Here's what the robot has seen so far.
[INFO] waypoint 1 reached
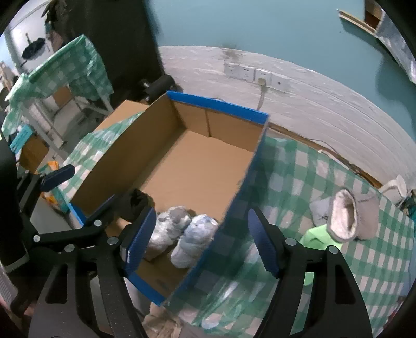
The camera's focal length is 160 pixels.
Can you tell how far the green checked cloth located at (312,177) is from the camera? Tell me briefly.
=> Estimated at 27.6 cm.
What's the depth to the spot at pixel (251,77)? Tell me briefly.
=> Somewhere near 68.7 cm.
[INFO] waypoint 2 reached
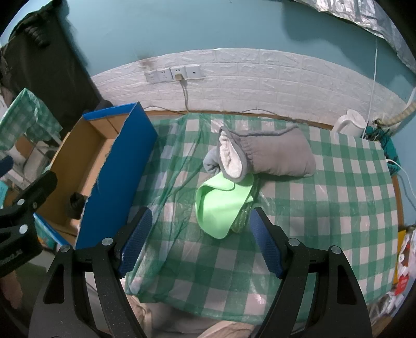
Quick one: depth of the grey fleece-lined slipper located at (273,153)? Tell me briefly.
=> Close to 23.1 cm.
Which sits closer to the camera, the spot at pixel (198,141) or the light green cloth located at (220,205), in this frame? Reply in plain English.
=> The light green cloth located at (220,205), by the look of it.
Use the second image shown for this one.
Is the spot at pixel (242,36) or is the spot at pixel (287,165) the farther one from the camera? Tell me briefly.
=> I think the spot at pixel (242,36).
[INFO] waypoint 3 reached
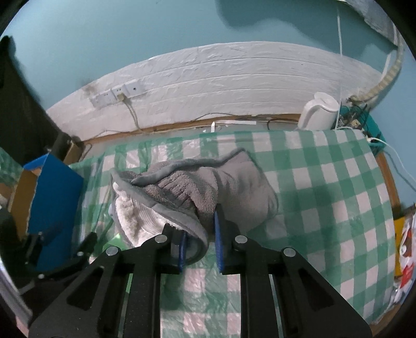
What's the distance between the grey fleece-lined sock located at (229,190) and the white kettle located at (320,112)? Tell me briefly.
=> Looks like 58.3 cm.
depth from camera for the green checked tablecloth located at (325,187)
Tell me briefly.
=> Roughly 20.6 cm from the viewpoint.
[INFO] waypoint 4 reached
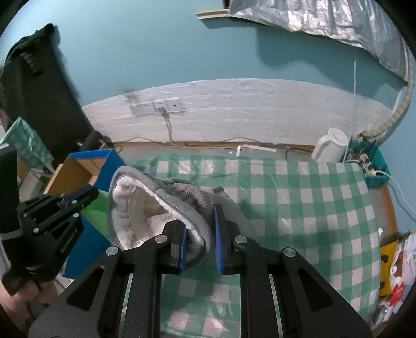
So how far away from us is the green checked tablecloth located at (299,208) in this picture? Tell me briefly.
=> Close to 29.4 cm.
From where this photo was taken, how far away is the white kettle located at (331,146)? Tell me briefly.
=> Estimated at 53.5 cm.
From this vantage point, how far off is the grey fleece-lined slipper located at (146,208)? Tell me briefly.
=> Its depth is about 12.2 cm.
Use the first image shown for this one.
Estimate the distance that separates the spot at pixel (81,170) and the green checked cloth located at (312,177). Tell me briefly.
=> Straight line: 60.4 cm.
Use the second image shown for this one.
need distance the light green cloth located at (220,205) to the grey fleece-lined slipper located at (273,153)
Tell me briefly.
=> I'd say 11.8 cm.
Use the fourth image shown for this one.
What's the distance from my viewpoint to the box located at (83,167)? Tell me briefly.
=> Close to 43.0 cm.
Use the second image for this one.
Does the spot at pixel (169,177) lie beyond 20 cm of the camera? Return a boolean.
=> True
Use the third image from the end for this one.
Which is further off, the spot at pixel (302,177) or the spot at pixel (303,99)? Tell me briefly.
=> the spot at pixel (303,99)
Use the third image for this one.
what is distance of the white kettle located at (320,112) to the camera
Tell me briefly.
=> The depth is 46.5 cm.
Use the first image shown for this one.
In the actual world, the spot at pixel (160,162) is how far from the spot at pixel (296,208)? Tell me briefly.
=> Straight line: 30.1 cm.
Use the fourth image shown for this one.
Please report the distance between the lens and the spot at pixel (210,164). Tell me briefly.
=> About 38.7 cm from the camera.
